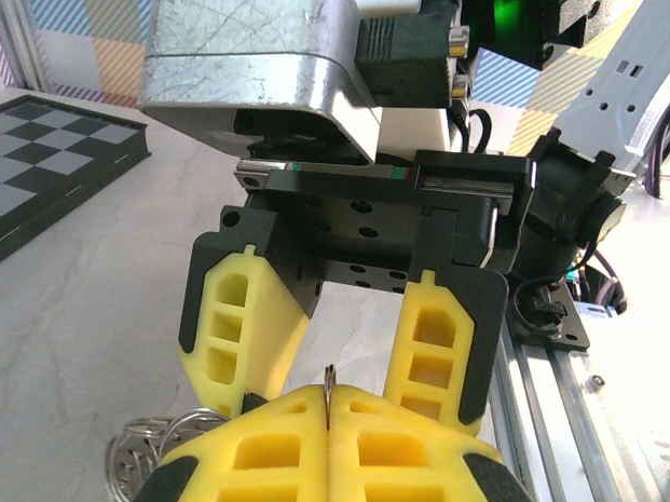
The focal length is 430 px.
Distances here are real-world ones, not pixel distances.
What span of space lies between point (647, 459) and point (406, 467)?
35.7cm

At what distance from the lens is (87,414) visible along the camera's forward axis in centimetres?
28.2

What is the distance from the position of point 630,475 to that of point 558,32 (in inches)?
12.03

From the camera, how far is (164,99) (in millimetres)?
80

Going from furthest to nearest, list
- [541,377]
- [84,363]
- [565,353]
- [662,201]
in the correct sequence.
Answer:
[662,201], [565,353], [541,377], [84,363]

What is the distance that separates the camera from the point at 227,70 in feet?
0.242

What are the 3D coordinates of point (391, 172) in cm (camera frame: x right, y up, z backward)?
(1.7, 2.3, -12.6)

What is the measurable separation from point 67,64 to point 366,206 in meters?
0.804

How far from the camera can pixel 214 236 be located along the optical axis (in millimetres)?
133

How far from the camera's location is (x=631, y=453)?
1.036 ft

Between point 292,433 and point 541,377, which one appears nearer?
point 292,433

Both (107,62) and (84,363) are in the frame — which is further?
(107,62)

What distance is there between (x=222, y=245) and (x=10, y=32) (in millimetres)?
794

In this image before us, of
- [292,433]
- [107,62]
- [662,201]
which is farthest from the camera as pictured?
[107,62]

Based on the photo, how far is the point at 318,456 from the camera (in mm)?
64

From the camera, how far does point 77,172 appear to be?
0.433 metres

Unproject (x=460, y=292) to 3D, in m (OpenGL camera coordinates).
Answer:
(0.032, -0.010, -0.109)

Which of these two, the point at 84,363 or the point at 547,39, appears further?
the point at 84,363

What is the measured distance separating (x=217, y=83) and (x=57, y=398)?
0.302 m

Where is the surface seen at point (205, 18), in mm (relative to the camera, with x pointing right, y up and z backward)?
(-23, 41, -74)

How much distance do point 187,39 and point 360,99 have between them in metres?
0.034

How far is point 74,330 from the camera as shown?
33.0 centimetres

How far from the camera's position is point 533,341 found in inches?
15.06
